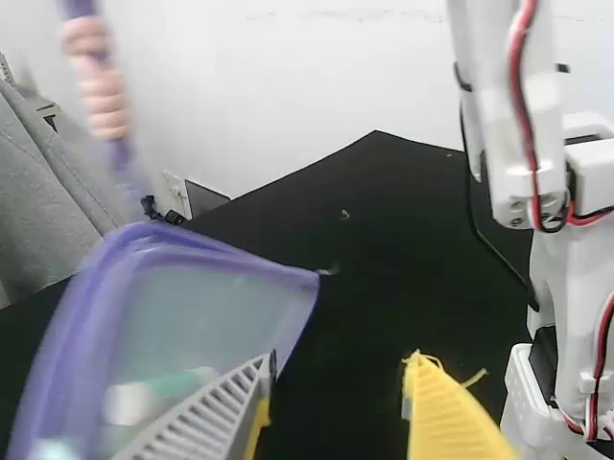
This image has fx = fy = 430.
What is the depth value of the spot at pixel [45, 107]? 188.8 centimetres
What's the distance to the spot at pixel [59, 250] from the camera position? 64.2 centimetres
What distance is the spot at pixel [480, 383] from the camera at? 36.6 centimetres
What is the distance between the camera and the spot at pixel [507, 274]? 46.2 centimetres
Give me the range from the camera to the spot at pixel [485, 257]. 49.2 centimetres
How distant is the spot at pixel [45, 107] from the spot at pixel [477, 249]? 200.0 centimetres
